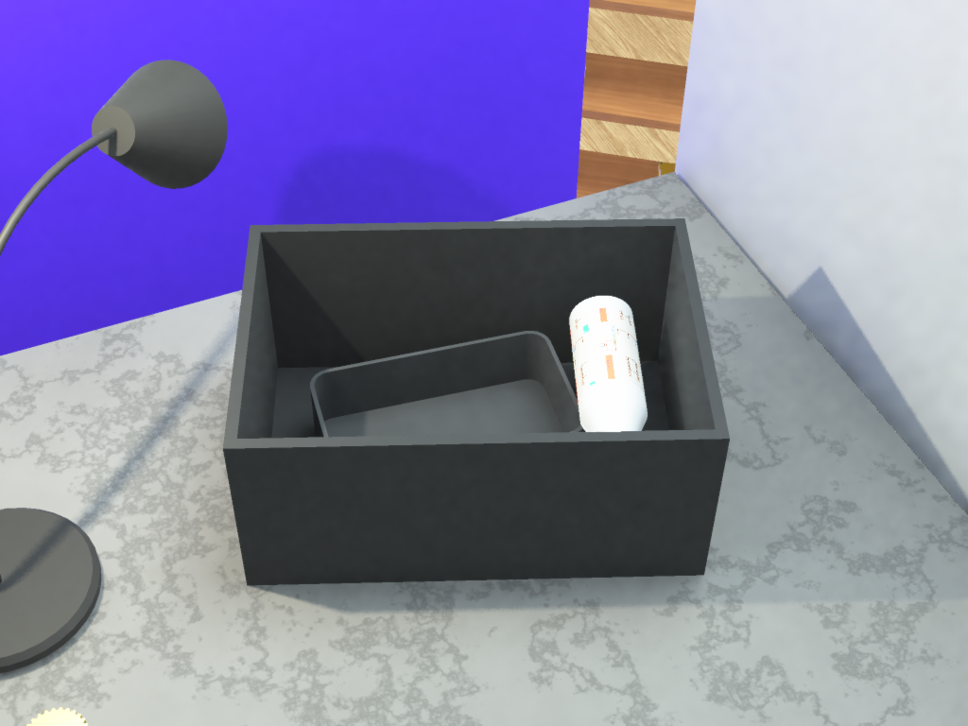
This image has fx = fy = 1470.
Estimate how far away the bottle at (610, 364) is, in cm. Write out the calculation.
Physical size ~ 5.6 cm
Edges: (575, 368), (639, 361)
Size in pixels = sqrt((639 - 575)**2 + (368 - 361)**2) = 64 px
Depth = focal length * physical size / size in pixels = 1470 * 5.6 / 64 = 128.6 cm
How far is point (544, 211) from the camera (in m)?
1.56
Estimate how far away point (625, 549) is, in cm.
119.7
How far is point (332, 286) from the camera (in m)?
1.32
